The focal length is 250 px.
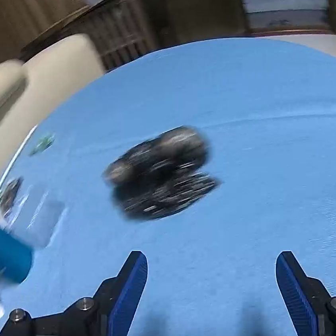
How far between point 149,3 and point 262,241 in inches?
84.18

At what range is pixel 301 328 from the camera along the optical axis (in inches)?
2.45

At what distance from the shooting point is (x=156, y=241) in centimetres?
24.4

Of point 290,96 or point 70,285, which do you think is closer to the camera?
point 70,285

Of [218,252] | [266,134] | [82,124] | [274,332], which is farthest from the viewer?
[82,124]

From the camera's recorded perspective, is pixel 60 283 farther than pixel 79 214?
No

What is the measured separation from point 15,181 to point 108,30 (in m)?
1.841

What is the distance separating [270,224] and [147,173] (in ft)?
0.436

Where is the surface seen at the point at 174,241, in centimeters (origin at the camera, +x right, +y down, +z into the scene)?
(0.6, 7.2, 23.6)

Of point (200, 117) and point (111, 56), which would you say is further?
point (111, 56)

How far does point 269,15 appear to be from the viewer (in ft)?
7.226

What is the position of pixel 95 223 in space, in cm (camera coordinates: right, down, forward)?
(-9.4, 6.8, 29.8)

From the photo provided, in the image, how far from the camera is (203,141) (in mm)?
266

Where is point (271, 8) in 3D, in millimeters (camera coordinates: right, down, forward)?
(1041, -1824, 2117)

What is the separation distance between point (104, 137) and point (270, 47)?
0.403 m

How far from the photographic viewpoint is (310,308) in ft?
0.202

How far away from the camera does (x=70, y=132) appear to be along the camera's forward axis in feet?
1.708

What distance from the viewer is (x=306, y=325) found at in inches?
2.34

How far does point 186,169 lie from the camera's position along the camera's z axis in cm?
26.1

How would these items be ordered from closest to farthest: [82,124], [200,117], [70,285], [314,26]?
[70,285]
[200,117]
[82,124]
[314,26]

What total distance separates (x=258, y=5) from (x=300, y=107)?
263.2 cm

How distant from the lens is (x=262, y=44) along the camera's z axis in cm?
49.3

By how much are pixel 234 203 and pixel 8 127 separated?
0.673m
